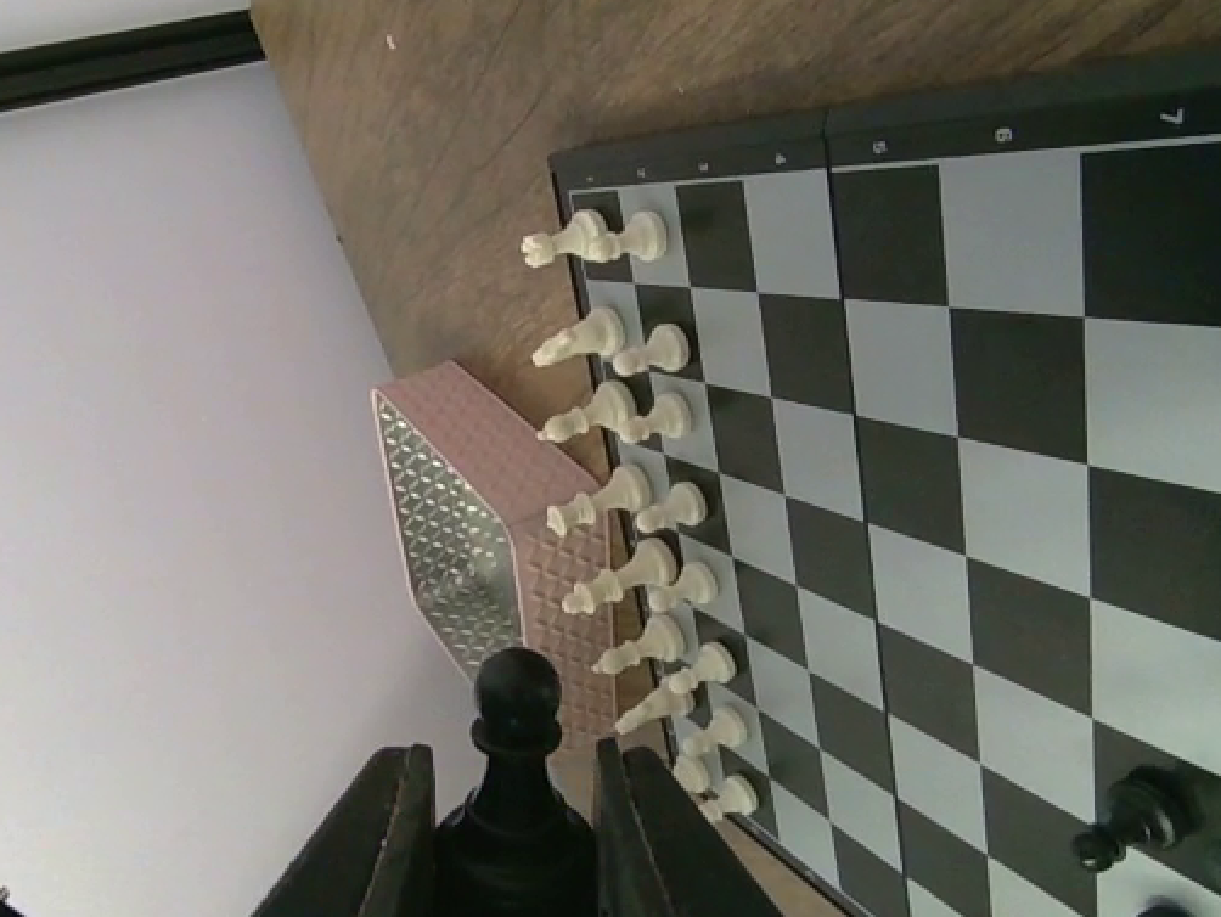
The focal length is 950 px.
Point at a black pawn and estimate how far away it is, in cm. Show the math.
Location: (1149, 811)
Edge pixels: (1074, 848), (1183, 793)
Apparent size = √((1183 - 1074)² + (848 - 793)²) = 122 px
Real size ≈ 2.7 cm
Distance from the camera = focal length × real size / apparent size = 950 × 2.7 / 122 = 21.0 cm
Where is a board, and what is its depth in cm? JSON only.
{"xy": [981, 314], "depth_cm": 20.5}
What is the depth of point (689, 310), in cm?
30.2
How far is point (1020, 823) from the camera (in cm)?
24.8
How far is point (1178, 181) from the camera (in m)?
0.161
